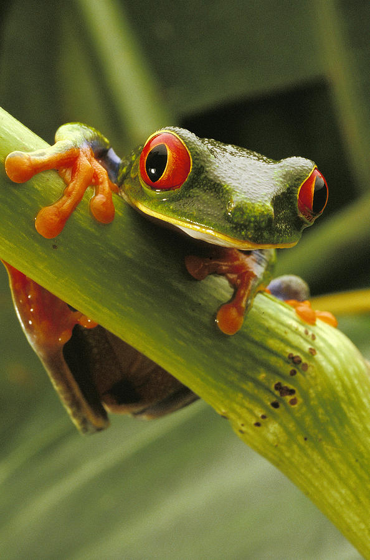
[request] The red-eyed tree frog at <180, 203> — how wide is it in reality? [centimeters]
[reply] Probably around 2.7 cm.
